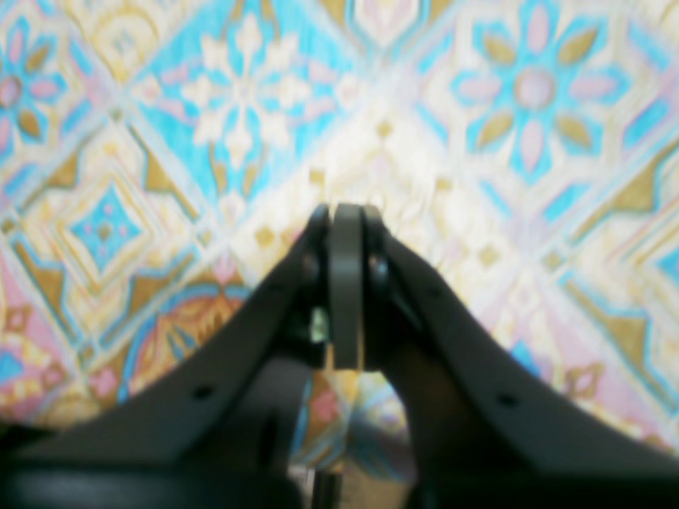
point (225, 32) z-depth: 0.175 m
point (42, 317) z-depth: 0.184 m
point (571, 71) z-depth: 0.147 m
